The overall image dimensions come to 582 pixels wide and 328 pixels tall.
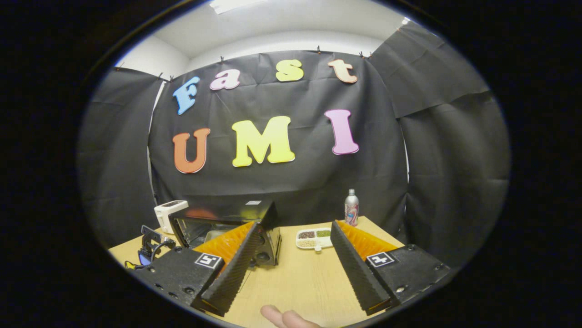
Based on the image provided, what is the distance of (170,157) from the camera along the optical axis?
750 mm

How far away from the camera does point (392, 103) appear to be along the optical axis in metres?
0.73

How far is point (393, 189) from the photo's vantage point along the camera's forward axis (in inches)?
29.59

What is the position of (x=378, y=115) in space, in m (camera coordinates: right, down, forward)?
(0.557, -0.381, 0.767)

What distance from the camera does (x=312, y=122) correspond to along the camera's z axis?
78.2 centimetres

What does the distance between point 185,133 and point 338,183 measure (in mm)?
1031

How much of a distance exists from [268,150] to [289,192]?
0.28 m

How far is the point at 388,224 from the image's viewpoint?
2.470 feet

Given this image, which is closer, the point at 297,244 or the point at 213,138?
the point at 297,244

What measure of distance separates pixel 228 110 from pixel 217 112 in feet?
0.26

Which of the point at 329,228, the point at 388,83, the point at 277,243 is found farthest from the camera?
the point at 388,83

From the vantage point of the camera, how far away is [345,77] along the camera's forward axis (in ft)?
2.56

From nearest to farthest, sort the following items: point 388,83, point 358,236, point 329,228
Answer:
1. point 358,236
2. point 329,228
3. point 388,83

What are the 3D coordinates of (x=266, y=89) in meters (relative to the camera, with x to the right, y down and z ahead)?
(-0.166, -0.560, 0.793)

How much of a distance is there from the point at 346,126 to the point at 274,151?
441mm

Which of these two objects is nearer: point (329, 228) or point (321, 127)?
point (329, 228)

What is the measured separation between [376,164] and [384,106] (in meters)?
0.47

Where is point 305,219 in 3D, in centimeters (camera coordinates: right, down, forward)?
(7.3, 33.2, 76.8)

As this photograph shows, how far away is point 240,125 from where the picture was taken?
783mm

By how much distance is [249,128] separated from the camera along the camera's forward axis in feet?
2.57

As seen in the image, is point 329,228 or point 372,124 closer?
point 329,228

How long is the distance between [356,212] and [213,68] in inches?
57.56

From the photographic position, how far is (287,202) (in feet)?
2.52
